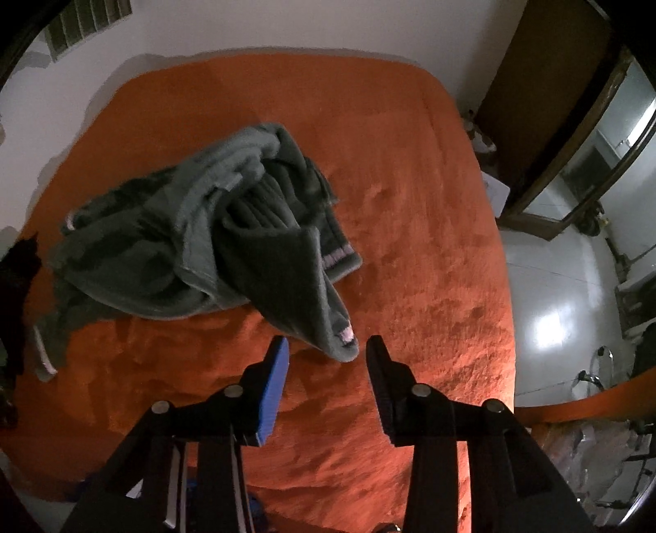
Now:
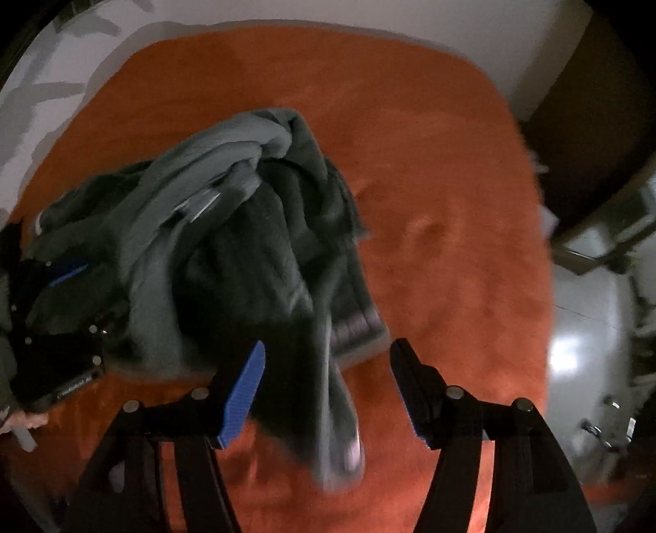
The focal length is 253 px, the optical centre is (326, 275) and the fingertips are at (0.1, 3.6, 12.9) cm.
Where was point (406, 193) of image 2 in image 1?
[363, 171]
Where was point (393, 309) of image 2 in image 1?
[362, 244]
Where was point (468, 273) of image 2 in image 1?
[416, 217]
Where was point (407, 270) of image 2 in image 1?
[369, 220]
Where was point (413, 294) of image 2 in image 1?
[375, 234]
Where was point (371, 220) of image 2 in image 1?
[339, 191]
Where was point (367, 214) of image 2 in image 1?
[336, 187]
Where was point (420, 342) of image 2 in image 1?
[385, 264]
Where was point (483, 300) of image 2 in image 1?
[431, 235]
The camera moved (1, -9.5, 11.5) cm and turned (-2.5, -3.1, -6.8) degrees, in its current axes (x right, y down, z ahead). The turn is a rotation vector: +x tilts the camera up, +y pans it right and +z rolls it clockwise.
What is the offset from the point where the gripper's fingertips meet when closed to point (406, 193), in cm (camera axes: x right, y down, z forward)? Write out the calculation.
Same point in image 1: (363, 171)
Lens distortion: too large to triangulate
Estimated depth ~ 32.4 cm
Right of the camera ~ 11.0 cm
Down from the camera ~ -11.3 cm
Offset = (right, down, depth) - fingertips = (11.0, -11.3, 32.4) - (0.1, 3.6, 12.9) = (10.9, -14.9, 19.5) cm
Would closing now pinch that exact spot? no
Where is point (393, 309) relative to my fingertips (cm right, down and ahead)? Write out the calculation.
Same point in image 1: (362, 244)
Lens distortion: small
Corrected for the turn = (362, 244) rotated by (2.5, 3.1, 6.8) degrees = (380, 238)
Parallax in y = 238 - 309 = -71 px
Pixels from centre = 238 - 275 = -37 px
Depth = (focal length * move down - pixels from centre * move ahead) / parallax = (253 * (-9.5) - (-37) * 11.5) / (-71) = (-2403.5 - (-425.5)) / (-71) = -1978 / (-71) = 27.9 cm
Right of the camera ~ 7.7 cm
Down from the camera ~ 3.9 cm
Offset = (right, down, depth) - fingertips = (7.7, 3.9, 27.9) - (0.1, 3.6, 12.9) = (7.6, 0.3, 15.0) cm
Would closing now pinch that exact spot? no
